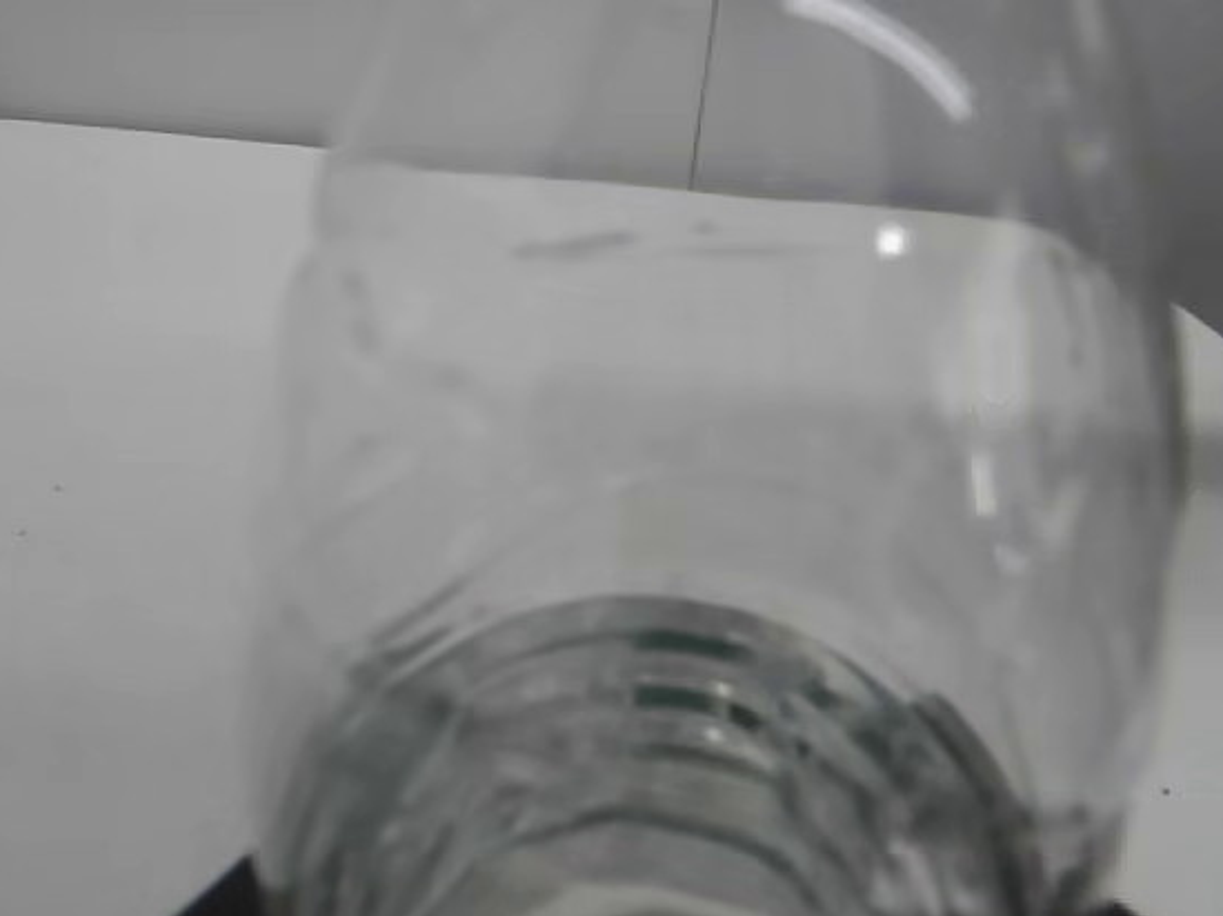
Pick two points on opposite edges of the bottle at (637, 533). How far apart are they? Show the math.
True span: about 25.0 cm
Edges: (263, 533), (1170, 533)
Span in the image = 1170 - 263 = 907 px
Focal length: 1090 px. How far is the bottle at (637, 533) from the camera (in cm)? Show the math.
Distance from the camera = focal length * true span / span in the image = 1090 * 25.0 / 907 = 30.0 cm
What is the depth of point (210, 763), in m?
0.201
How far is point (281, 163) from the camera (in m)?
0.551
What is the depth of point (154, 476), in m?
0.284
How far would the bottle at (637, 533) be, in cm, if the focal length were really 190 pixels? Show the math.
Distance from the camera = focal length * true span / span in the image = 190 * 25.0 / 907 = 5.2 cm
